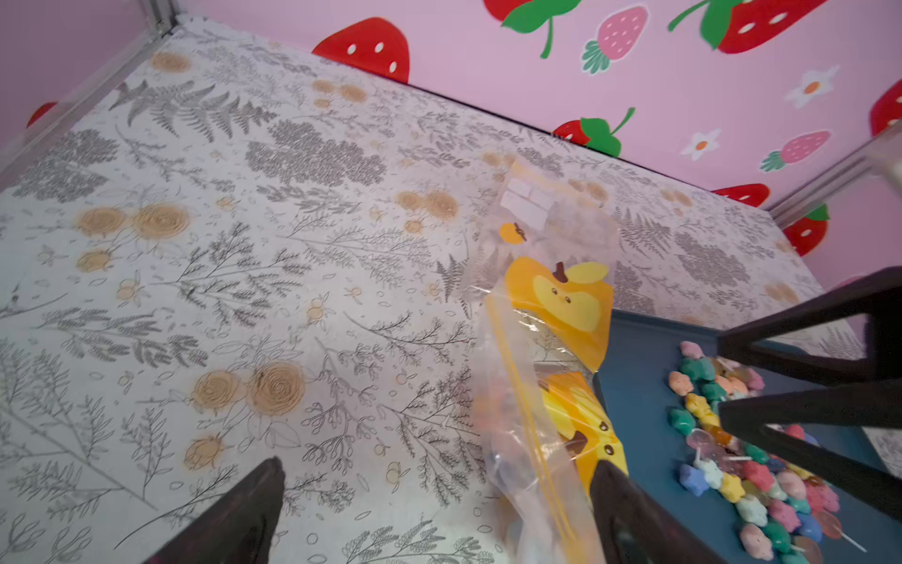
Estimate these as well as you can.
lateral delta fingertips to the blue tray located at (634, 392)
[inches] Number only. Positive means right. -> 7.7
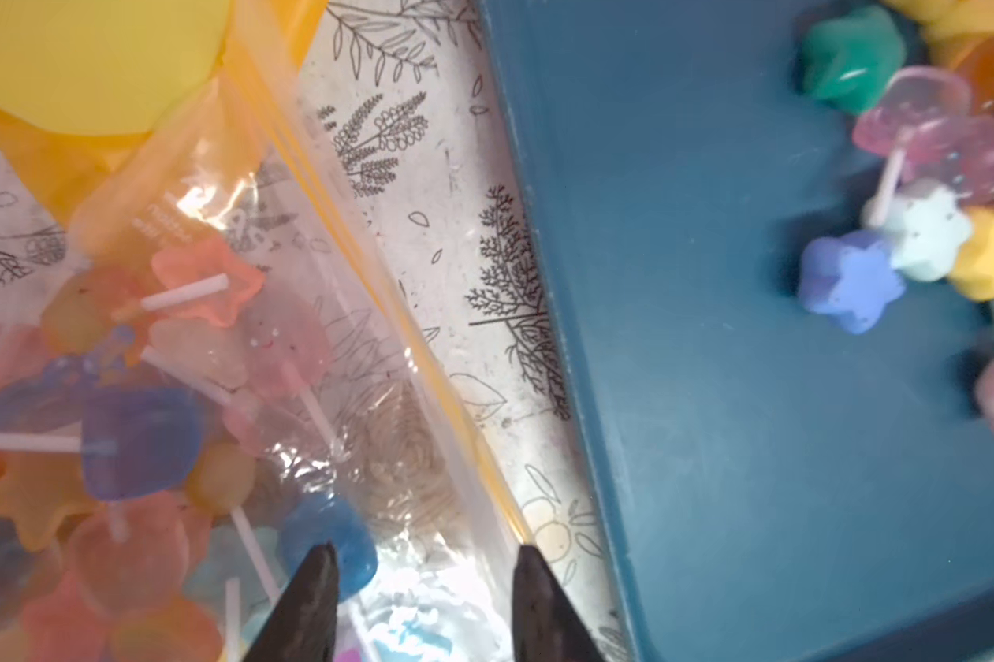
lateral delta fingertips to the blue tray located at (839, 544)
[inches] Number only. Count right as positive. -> 4.4
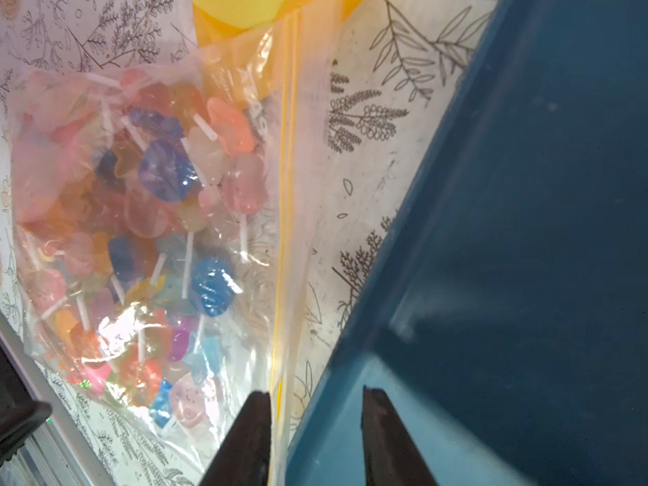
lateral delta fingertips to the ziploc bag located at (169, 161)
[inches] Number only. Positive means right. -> -2.3
